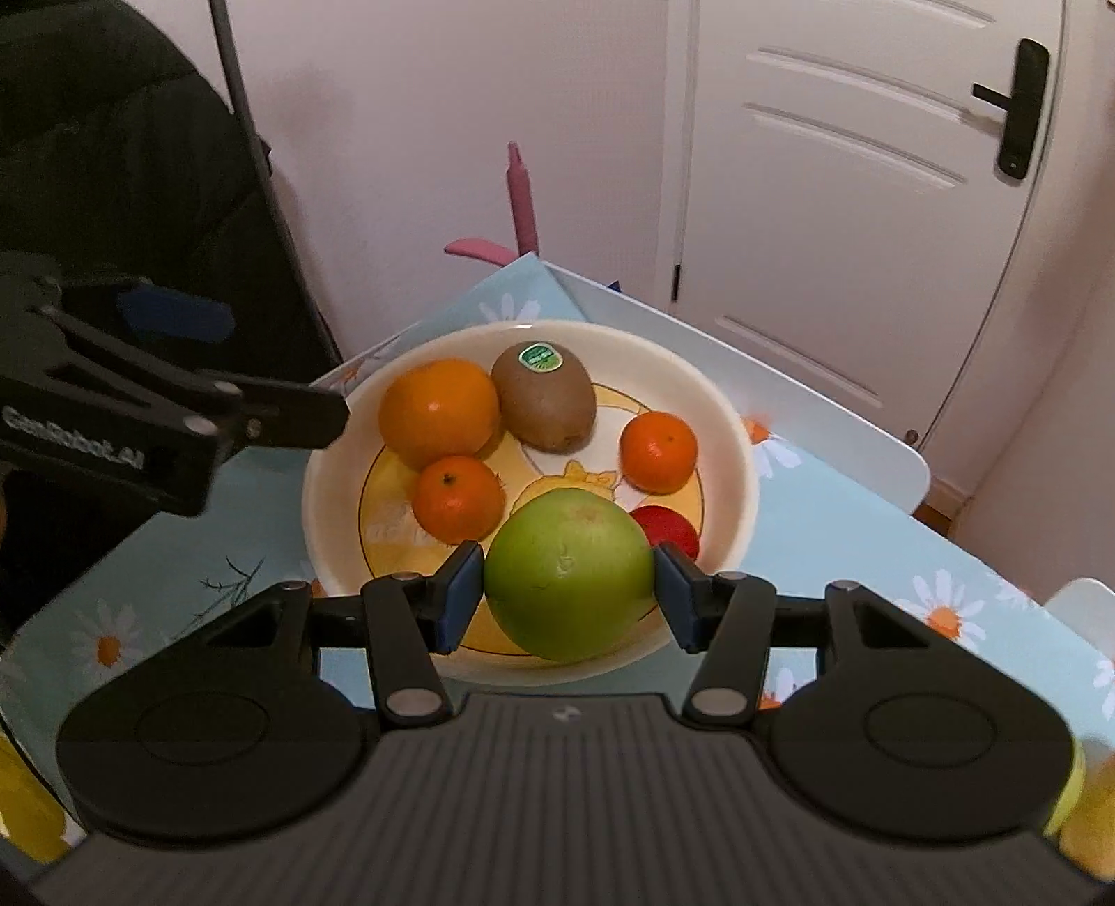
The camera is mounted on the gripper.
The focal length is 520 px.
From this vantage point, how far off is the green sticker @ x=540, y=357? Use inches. 10.1 inches from the camera.
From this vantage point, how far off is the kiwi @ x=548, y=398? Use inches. 9.6 inches from the camera.
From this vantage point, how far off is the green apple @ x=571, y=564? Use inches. 4.8 inches from the camera.
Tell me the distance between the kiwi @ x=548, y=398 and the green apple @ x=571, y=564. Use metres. About 0.131 metres, straight-line.
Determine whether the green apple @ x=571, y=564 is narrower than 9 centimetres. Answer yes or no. Yes
